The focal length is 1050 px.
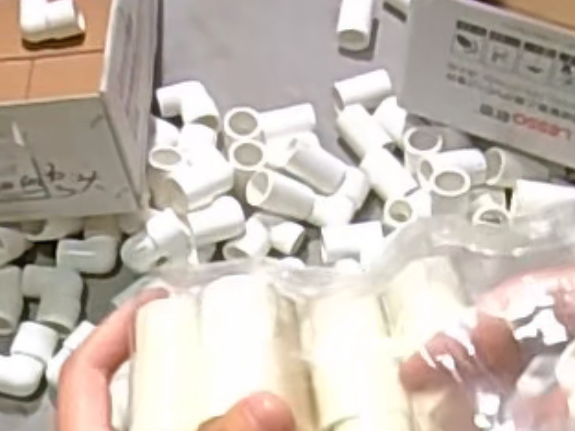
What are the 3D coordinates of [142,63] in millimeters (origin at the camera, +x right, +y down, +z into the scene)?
(-113, -118, 821)

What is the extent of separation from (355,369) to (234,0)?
28.37 inches

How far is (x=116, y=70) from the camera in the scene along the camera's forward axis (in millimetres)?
755

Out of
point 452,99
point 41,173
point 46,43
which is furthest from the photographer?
point 46,43

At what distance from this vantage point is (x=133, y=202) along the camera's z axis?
794 millimetres

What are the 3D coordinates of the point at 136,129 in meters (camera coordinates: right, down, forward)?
(-0.114, -0.065, 0.799)

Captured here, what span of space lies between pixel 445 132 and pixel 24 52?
0.379 meters

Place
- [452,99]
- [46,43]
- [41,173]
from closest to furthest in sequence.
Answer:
[41,173], [452,99], [46,43]

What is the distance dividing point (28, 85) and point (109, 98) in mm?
209

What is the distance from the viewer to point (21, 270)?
32.42 inches

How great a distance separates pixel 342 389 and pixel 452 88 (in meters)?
0.537

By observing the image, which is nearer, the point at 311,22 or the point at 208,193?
the point at 208,193

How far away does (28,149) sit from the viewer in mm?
742

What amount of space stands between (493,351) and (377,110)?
0.635m

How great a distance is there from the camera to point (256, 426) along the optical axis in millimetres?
293

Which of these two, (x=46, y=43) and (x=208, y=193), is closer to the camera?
(x=208, y=193)

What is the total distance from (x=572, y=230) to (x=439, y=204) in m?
0.109

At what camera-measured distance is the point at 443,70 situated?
832mm

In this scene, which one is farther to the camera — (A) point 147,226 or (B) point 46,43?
(B) point 46,43

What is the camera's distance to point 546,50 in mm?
775

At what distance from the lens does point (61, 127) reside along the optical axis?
0.727 m

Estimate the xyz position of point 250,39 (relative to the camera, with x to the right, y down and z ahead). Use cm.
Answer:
(-3.4, -16.5, 98.9)

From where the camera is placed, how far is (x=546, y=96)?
2.635 ft
